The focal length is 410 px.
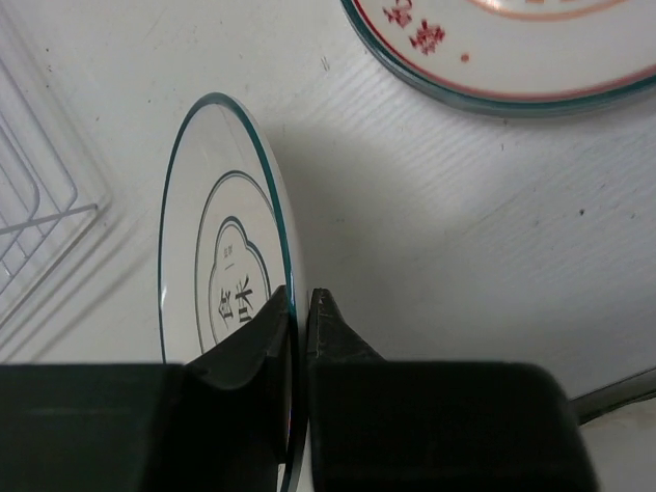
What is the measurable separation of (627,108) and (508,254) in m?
0.075

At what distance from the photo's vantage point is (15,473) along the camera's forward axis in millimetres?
28

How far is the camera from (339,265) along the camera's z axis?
22.5 cm

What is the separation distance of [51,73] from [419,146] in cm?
26.5

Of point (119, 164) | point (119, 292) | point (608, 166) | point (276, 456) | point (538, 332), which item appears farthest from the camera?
point (119, 292)

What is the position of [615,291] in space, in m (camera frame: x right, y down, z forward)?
(0.125, 0.020, 0.178)

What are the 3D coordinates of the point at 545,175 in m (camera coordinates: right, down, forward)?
(0.096, -0.031, 0.180)

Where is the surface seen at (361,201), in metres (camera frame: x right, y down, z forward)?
(0.018, -0.023, 0.214)

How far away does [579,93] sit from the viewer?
159mm

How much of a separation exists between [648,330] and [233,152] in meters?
0.204

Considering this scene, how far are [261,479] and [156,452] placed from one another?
4.9 centimetres

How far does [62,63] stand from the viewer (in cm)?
27.7

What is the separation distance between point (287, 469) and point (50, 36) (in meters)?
0.321

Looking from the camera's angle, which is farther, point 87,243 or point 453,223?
point 87,243

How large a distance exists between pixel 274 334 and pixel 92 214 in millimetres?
256

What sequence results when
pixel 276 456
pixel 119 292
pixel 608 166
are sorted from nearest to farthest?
pixel 276 456
pixel 608 166
pixel 119 292

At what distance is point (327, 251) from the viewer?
0.227 meters

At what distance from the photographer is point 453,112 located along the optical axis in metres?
0.189

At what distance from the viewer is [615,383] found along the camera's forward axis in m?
0.185

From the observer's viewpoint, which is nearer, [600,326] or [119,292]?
[600,326]

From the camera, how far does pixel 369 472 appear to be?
1.12 inches

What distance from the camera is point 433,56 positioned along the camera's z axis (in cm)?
17.6

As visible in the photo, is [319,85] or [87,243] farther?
[87,243]
